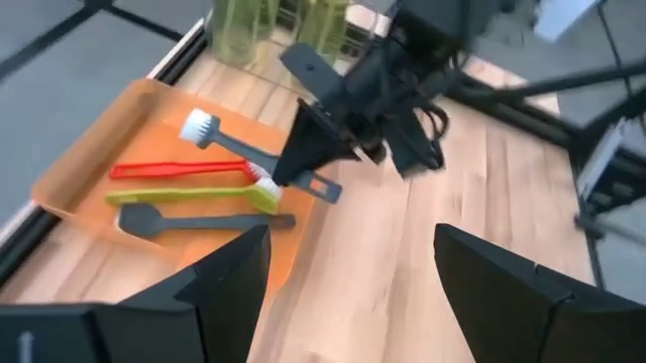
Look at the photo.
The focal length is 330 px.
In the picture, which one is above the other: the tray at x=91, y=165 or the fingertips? The tray at x=91, y=165.
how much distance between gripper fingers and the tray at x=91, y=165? 14.8 inches.
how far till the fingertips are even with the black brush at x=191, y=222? 9.5 inches.
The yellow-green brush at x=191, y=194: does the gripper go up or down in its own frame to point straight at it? Down.
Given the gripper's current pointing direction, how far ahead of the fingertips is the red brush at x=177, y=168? 11.2 inches.
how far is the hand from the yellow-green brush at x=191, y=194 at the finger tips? 12.9 inches.
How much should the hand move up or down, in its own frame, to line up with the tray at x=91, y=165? Down: 1.9 inches.
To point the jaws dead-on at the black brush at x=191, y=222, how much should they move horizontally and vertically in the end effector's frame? Left: 6.5 inches, then down: 4.5 inches.
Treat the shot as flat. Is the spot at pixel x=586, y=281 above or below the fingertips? Below.
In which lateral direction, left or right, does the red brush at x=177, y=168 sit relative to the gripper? Left.
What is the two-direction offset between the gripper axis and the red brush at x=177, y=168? Left: 7.6 inches, then down: 2.5 inches.
